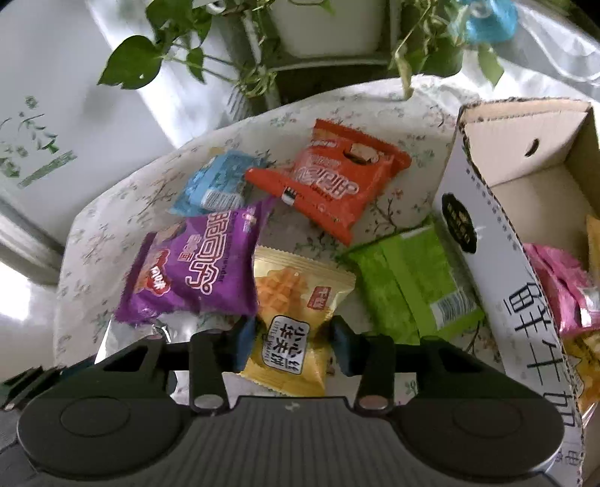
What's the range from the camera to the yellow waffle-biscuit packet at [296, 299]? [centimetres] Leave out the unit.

13.8

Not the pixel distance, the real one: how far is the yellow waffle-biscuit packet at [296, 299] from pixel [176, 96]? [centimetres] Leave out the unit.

27.7

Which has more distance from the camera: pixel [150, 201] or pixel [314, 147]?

pixel [150, 201]

